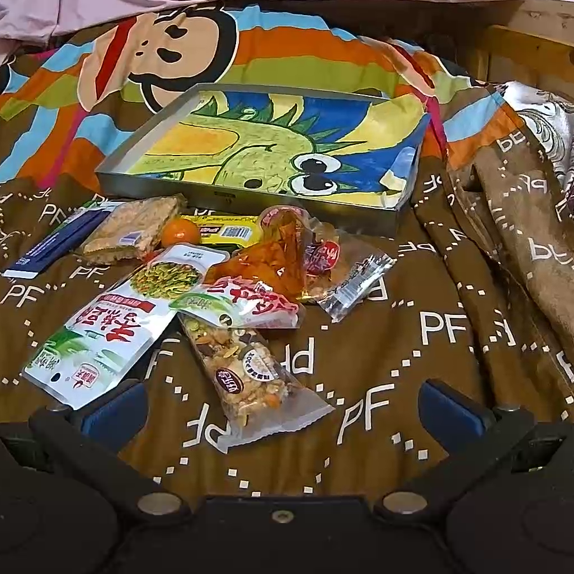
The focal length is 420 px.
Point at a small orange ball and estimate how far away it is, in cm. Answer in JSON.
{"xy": [180, 231], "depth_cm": 34.2}
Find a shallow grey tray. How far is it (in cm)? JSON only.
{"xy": [144, 179], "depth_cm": 42.8}
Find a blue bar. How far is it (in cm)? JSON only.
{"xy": [60, 244], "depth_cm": 36.0}
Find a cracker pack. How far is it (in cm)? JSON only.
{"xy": [132, 229], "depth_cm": 36.2}
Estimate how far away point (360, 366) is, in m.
0.235
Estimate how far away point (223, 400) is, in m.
0.208
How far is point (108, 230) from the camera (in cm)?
37.1
